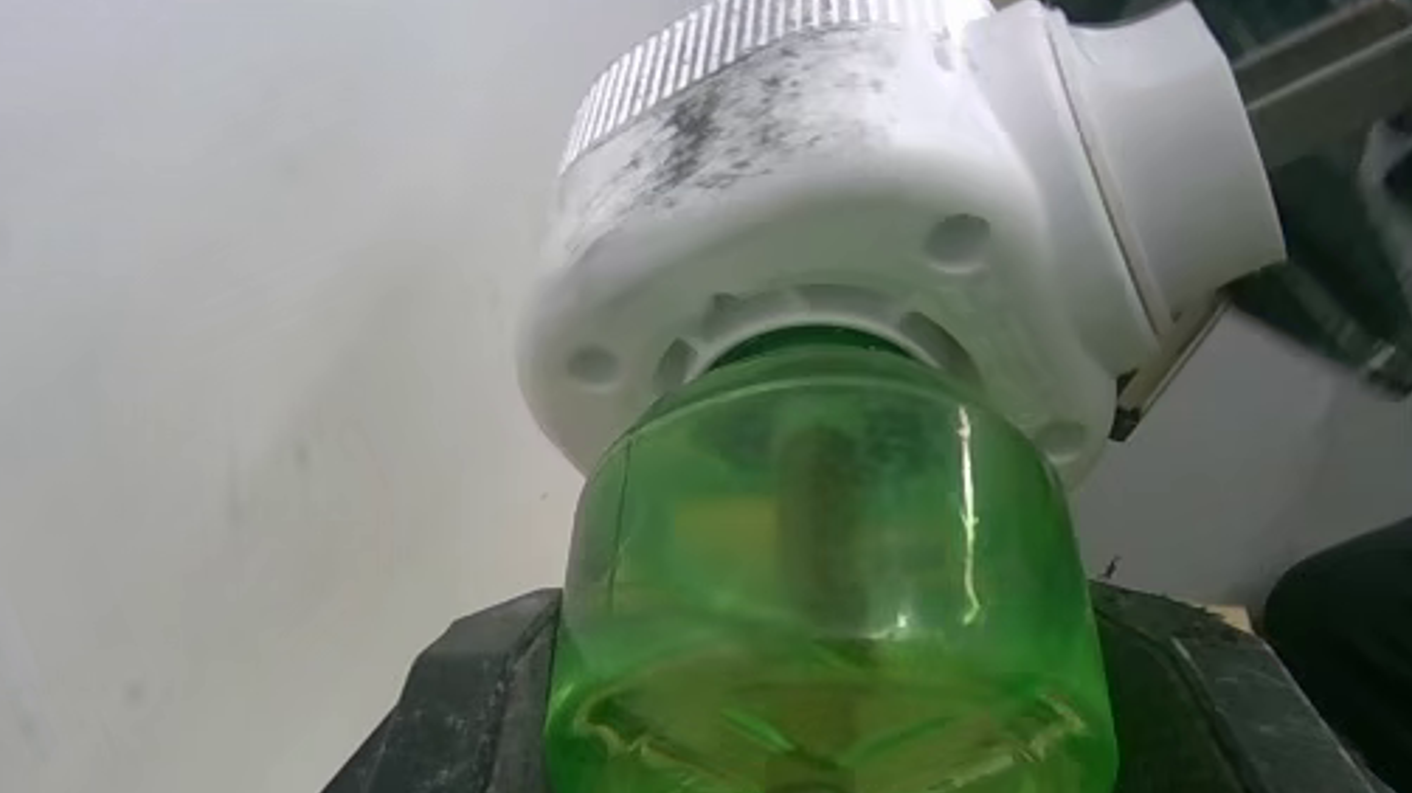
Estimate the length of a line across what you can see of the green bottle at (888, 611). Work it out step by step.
Real size ~ 3.8 cm
Opposite edges: (563, 611), (1089, 611)
Size in the image = 1089 - 563 = 526 px
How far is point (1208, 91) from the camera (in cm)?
9.2
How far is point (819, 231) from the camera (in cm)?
8.7
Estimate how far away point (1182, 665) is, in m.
0.075
